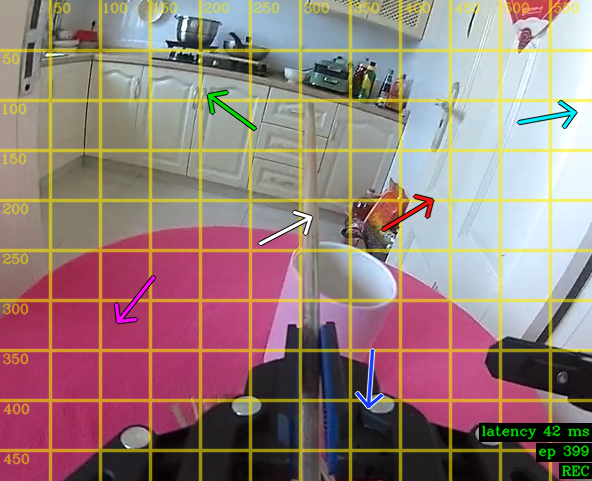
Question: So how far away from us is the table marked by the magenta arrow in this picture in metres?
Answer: Roughly 0.275 m.

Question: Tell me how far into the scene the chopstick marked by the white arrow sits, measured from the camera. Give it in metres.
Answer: Maybe 0.156 m.

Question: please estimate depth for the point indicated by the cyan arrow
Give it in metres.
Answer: About 0.441 m from the camera.

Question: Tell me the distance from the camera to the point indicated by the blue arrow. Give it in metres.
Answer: Around 0.072 m.

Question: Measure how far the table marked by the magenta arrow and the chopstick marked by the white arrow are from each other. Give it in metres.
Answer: I get 0.215 m.

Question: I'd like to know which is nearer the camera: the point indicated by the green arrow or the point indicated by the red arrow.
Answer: the point indicated by the red arrow

